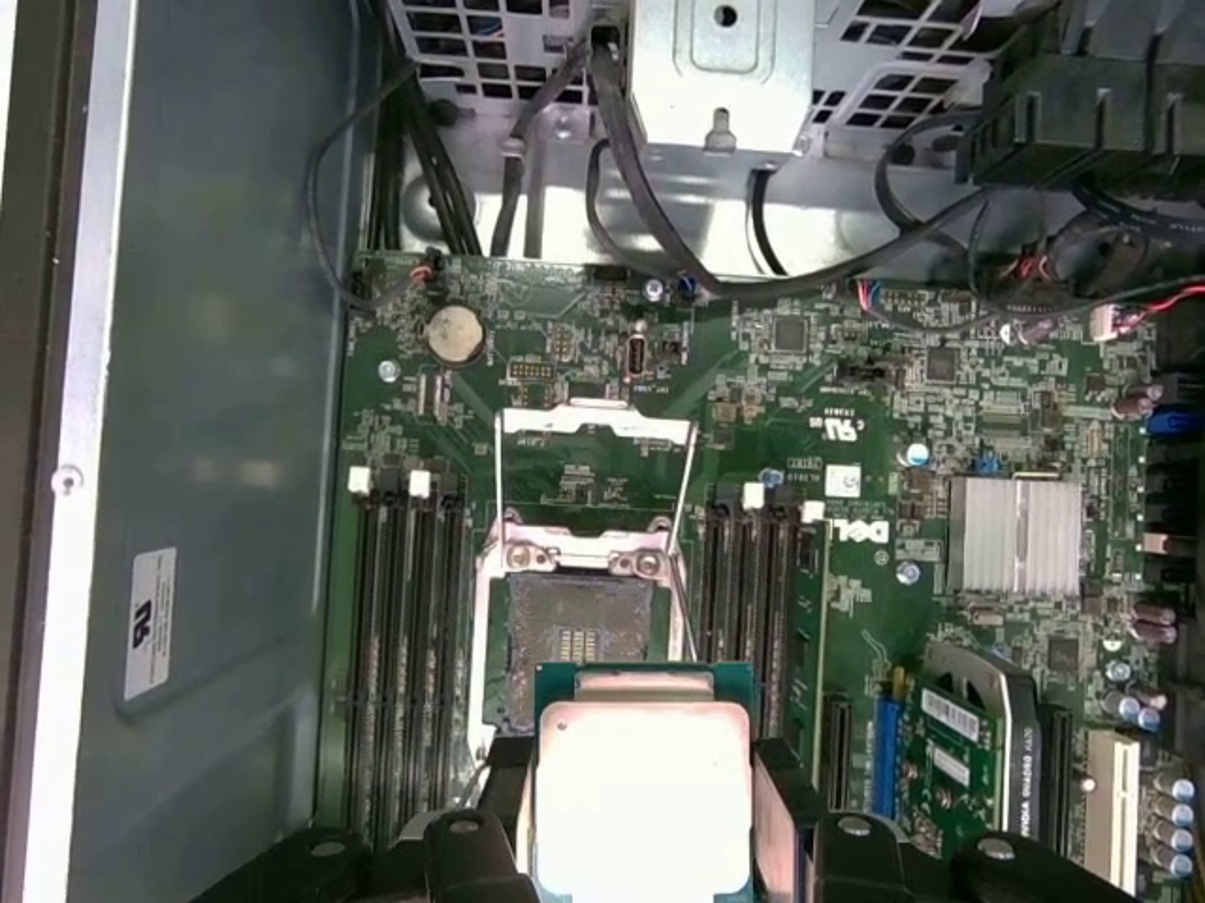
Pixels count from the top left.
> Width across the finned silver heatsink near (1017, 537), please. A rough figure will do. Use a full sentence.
In reality, the finned silver heatsink near (1017, 537) is 5cm wide.
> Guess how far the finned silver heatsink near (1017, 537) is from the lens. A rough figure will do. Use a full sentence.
The depth of the finned silver heatsink near (1017, 537) is 27cm.
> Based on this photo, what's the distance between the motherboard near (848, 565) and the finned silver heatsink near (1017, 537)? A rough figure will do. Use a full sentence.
The Euclidean distance from the motherboard near (848, 565) to the finned silver heatsink near (1017, 537) measures 6cm.
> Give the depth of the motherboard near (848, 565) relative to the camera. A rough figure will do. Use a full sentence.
The motherboard near (848, 565) has a depth from the camera of 28cm.
